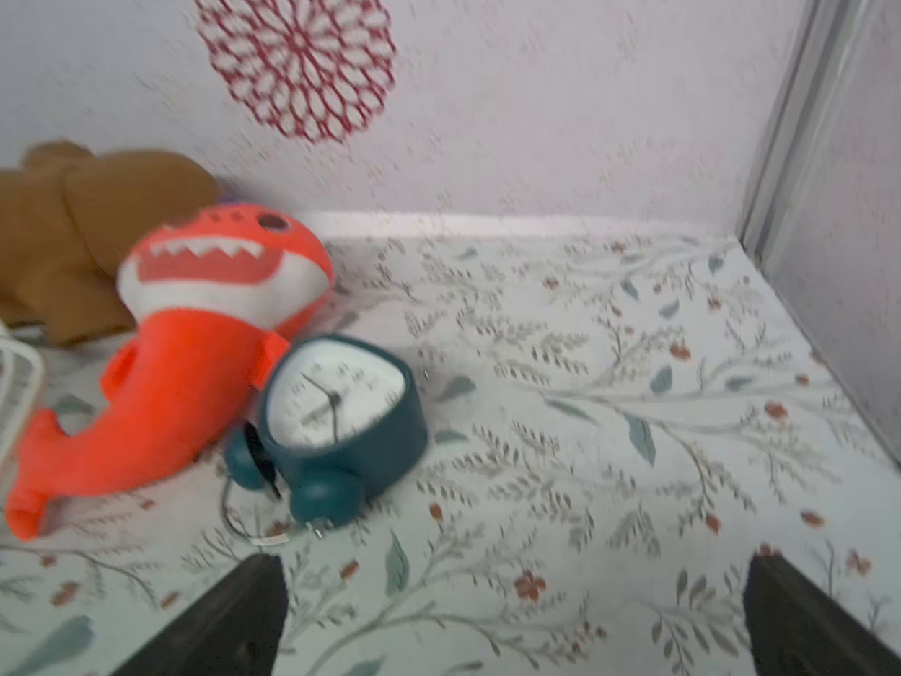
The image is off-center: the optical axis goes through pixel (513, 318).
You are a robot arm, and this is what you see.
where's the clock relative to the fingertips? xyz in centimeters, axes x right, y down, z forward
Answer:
(-9.9, 1.3, 16.9)
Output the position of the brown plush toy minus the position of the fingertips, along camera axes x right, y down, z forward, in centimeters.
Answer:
(-34.0, -10.8, 25.4)
